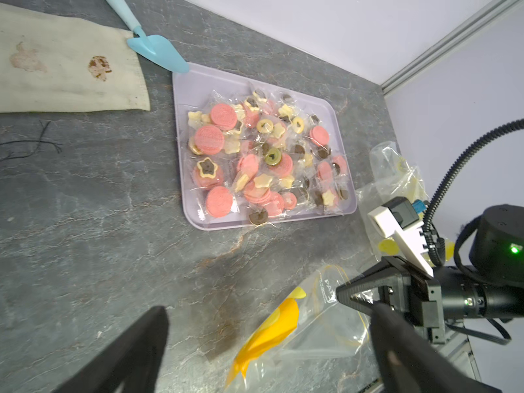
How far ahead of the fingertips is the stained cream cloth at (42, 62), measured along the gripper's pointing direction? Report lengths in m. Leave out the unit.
0.249
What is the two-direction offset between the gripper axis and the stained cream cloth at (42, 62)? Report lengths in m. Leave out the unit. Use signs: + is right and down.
-0.274, -0.100
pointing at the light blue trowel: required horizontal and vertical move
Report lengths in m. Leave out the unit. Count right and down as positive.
-0.178, -0.124
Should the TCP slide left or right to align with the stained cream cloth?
left
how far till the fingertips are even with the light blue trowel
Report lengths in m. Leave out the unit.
0.355
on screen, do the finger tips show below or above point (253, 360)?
above
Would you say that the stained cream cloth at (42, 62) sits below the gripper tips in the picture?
no
